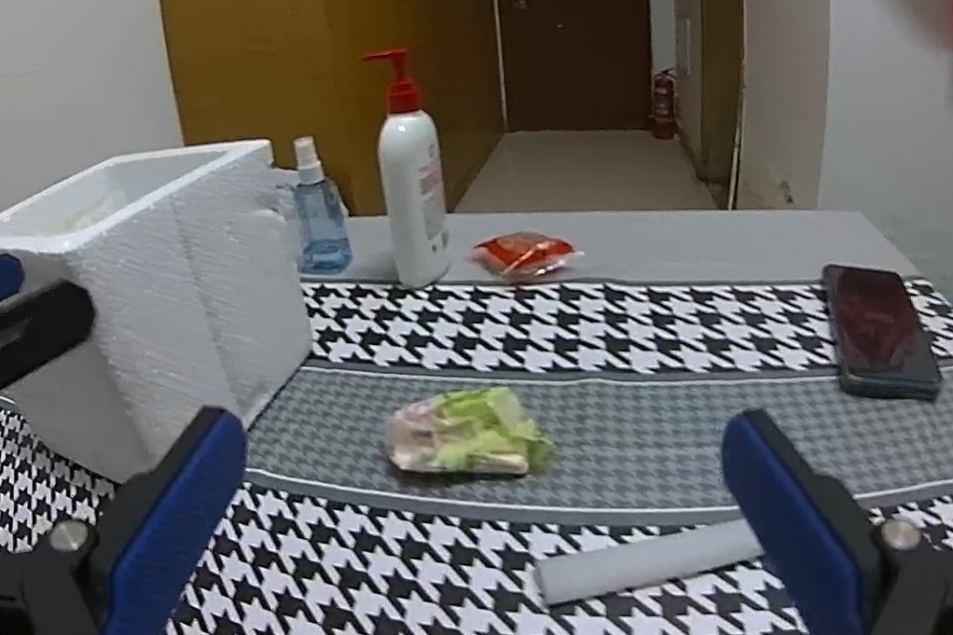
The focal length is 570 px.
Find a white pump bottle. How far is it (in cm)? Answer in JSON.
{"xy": [412, 200], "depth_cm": 46.1}
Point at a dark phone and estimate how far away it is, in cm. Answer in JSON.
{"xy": [878, 330], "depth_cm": 33.9}
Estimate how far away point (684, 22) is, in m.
3.061
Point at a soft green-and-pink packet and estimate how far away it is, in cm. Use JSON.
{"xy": [467, 434], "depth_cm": 29.3}
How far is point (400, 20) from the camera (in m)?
1.985
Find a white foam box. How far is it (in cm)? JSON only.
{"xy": [146, 304], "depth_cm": 25.0}
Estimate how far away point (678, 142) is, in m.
3.577
